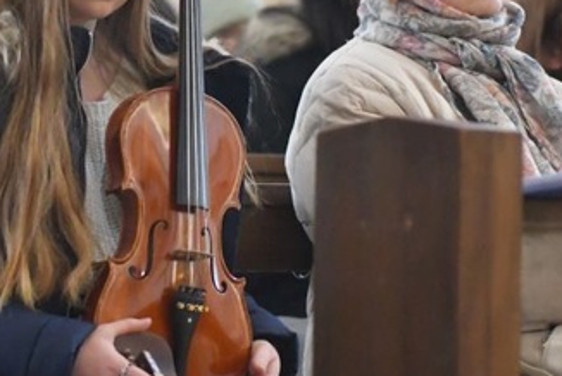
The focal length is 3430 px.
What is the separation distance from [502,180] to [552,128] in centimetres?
176

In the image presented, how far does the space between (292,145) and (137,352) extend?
0.94 metres

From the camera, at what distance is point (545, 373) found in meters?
4.86

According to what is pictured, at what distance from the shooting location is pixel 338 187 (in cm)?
404

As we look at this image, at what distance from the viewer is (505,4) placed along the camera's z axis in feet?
18.4

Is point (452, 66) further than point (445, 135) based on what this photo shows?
Yes

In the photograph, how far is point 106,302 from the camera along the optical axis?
4474 millimetres

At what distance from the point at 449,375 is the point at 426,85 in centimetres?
163

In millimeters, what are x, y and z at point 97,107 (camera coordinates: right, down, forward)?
(-260, -114, 4862)

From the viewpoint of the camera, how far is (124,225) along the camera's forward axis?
15.0 feet

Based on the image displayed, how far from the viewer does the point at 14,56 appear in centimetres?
465

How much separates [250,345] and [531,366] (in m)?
0.44

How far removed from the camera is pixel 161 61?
5.02 meters

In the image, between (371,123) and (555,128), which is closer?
(371,123)

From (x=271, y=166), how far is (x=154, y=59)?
2.76 feet

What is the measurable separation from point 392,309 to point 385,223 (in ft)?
0.32

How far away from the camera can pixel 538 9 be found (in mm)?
6986

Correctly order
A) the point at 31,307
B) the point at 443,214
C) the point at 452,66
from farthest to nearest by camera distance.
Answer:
the point at 452,66
the point at 31,307
the point at 443,214

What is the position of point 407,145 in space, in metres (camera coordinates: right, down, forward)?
(0.14, -0.05, 3.82)

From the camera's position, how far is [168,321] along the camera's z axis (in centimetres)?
451

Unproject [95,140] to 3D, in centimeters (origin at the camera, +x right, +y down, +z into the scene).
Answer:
(-26, -7, 480)

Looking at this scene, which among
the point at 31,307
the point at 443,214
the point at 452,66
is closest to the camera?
the point at 443,214
